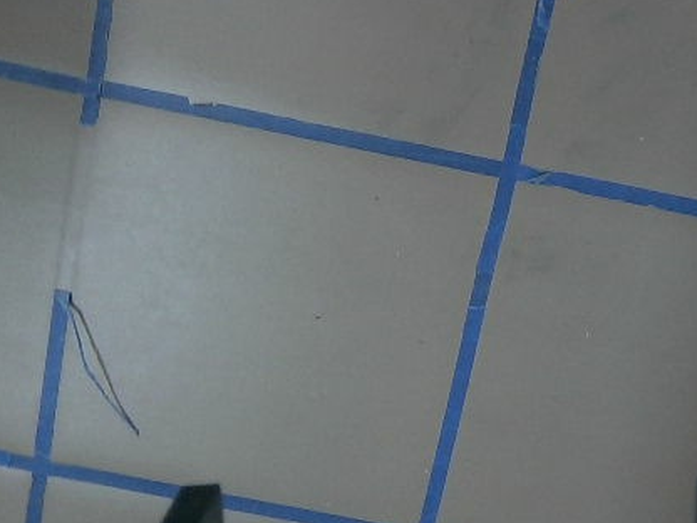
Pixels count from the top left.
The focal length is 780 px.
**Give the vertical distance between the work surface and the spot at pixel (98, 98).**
0.0 cm

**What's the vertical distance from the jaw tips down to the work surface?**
30.8 cm

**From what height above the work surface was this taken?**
45.7 cm

